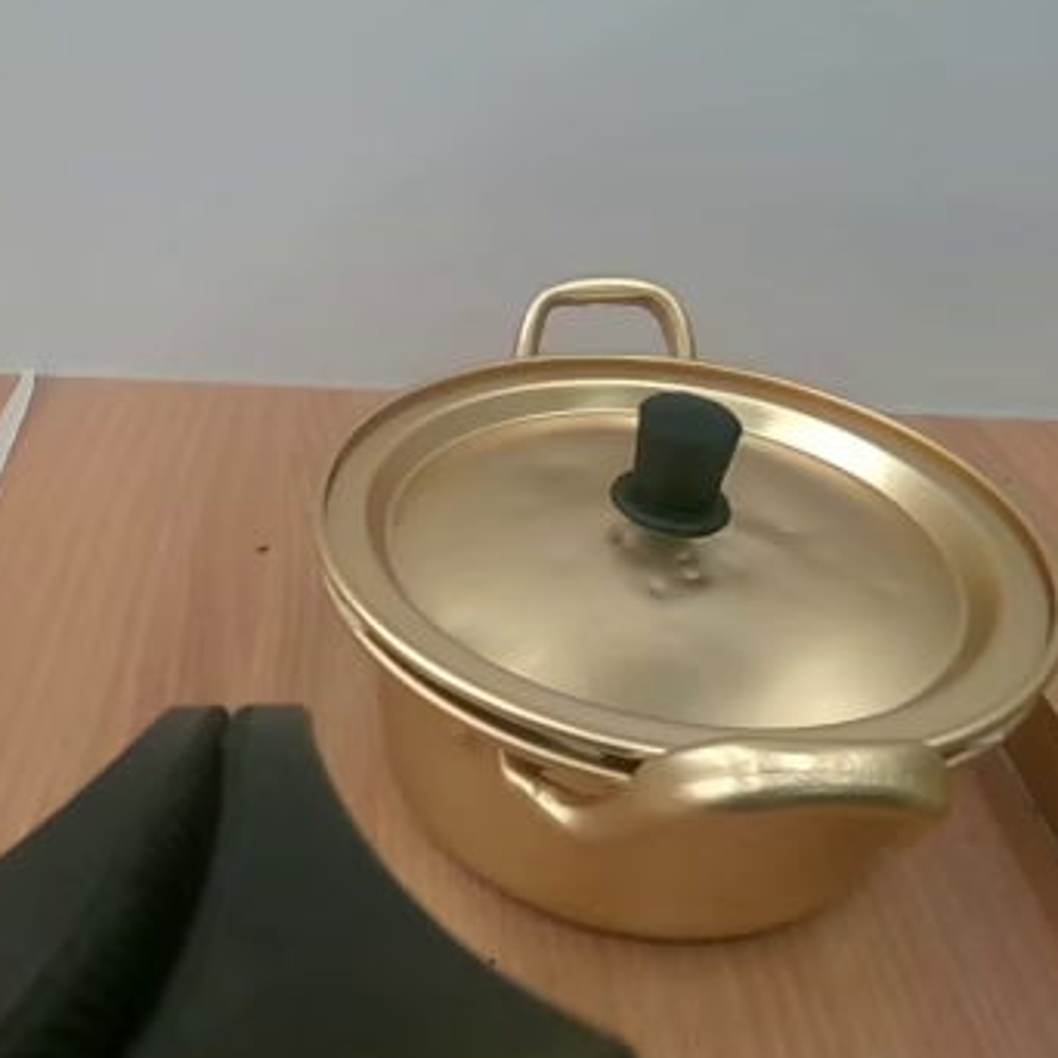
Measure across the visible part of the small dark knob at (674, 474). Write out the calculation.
Real size ≈ 3.4 cm
Endpoints: (666, 534), (687, 393)
Apparent size = √((687 - 666)² + (534 - 393)²) = 143 px
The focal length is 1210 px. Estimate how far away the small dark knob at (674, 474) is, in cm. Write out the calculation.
Depth = focal length · real size / apparent size = 1210 · 3.4 / 143 = 28.8 cm
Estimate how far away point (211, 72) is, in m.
0.436
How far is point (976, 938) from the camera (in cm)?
27.9
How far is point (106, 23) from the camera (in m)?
0.428
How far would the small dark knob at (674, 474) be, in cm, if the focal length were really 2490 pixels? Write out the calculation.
Depth = focal length · real size / apparent size = 2490 · 3.4 / 143 = 59.2 cm
